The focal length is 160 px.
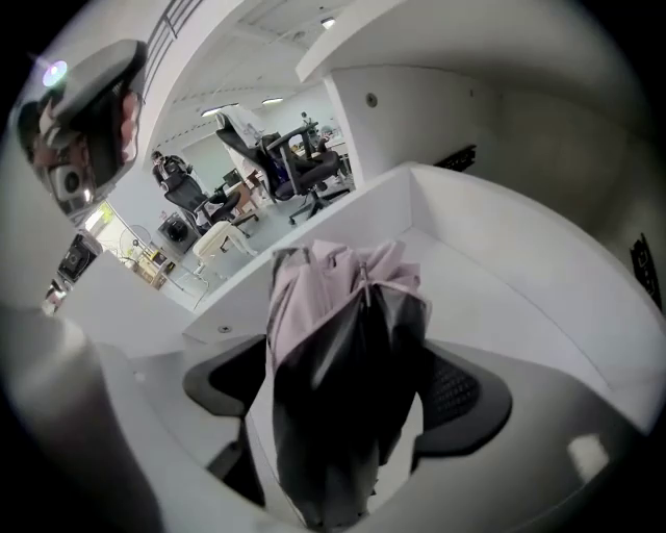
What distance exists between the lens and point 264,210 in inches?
85.38

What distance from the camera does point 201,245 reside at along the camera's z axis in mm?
986

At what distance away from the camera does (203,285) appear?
1542 millimetres

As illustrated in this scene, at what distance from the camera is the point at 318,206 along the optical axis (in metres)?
1.29

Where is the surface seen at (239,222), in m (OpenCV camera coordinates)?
(-1.281, -0.550, 1.860)

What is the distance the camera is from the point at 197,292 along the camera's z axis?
1.49 m

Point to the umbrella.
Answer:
[333, 313]

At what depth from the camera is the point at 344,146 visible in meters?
1.48

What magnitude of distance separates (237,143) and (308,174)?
1.859 ft

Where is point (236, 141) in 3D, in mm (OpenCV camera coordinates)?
(-690, -851, 814)

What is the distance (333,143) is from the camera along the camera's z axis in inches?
59.12

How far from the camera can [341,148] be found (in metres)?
1.51
